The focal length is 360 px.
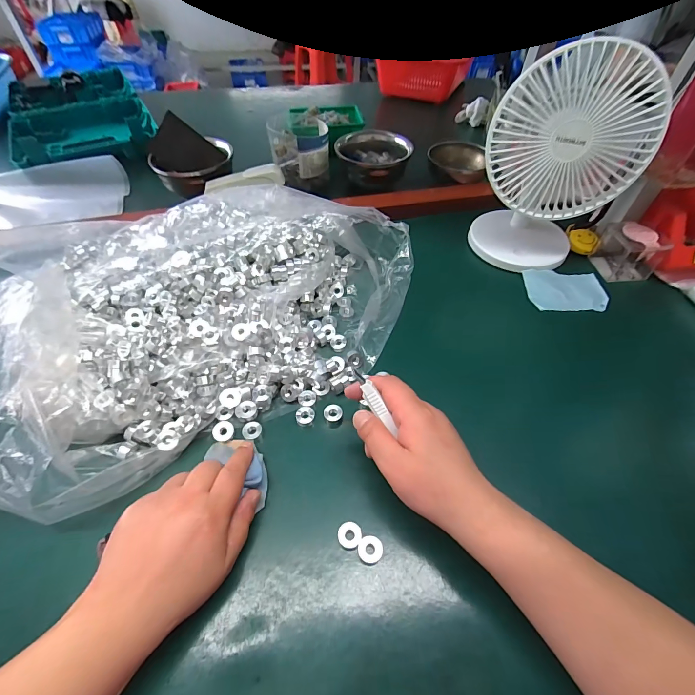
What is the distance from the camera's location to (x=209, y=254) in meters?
0.423

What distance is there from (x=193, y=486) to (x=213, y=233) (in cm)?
30.1

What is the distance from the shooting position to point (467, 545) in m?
0.236

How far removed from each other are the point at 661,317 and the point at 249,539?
55.3cm

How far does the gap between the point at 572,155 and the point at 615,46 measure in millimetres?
91

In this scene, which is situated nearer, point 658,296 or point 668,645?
point 668,645

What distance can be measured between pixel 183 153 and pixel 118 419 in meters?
0.448

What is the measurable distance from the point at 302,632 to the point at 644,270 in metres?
0.559

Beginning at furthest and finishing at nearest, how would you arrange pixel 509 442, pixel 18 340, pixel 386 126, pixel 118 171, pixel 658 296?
pixel 386 126 → pixel 509 442 → pixel 118 171 → pixel 658 296 → pixel 18 340

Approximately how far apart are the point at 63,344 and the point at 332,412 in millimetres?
242

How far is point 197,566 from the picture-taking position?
0.759 feet

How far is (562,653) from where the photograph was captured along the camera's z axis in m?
0.220

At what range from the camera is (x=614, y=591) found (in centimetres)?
21.9

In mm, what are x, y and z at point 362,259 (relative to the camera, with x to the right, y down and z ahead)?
(20, -117, 482)

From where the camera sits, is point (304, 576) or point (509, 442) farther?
point (509, 442)

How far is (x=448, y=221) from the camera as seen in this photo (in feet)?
2.169

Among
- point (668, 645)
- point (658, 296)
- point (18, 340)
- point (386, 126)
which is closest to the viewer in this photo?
point (668, 645)

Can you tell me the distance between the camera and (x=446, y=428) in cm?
26.1

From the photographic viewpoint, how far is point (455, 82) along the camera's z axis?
0.898m

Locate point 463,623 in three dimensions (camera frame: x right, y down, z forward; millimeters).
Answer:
(81, 192, 251)

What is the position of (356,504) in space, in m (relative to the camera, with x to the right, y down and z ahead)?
(0.008, 0.133, 0.305)

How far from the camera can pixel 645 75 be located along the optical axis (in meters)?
0.334
